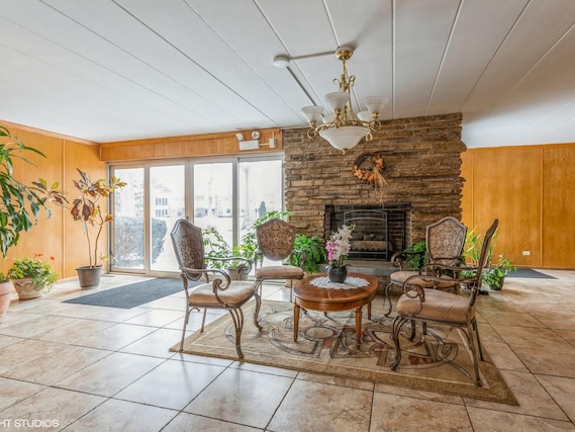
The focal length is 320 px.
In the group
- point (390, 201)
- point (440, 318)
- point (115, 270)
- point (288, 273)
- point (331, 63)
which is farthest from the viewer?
point (115, 270)

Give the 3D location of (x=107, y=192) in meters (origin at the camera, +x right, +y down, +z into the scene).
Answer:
(-3.02, -0.39, 5.49)

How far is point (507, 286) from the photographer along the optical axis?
4.86 m

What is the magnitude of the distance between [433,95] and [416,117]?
2.75ft

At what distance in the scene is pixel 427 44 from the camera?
2.46 meters

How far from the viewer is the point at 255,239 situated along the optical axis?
519cm

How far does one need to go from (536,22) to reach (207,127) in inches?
164

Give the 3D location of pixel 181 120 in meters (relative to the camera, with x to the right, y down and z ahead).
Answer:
(-1.53, -1.38, 4.69)

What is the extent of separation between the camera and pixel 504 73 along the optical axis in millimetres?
2940

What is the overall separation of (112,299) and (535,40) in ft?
17.3

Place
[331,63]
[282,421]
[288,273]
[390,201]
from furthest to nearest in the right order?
[390,201], [288,273], [331,63], [282,421]

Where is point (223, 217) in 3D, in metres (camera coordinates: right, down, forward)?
(-1.11, 0.02, 5.62)

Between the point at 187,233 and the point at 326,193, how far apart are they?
2344 millimetres

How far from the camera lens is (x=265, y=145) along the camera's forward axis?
5.18m

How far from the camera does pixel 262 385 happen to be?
215 cm

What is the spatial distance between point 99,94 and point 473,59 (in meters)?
3.81

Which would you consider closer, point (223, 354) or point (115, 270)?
point (223, 354)

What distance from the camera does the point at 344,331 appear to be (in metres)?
3.06

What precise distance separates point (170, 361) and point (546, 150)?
7.52 m

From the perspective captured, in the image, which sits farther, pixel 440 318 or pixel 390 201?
pixel 390 201

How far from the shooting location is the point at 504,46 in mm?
2460

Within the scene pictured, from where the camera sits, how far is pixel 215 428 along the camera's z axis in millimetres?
1749
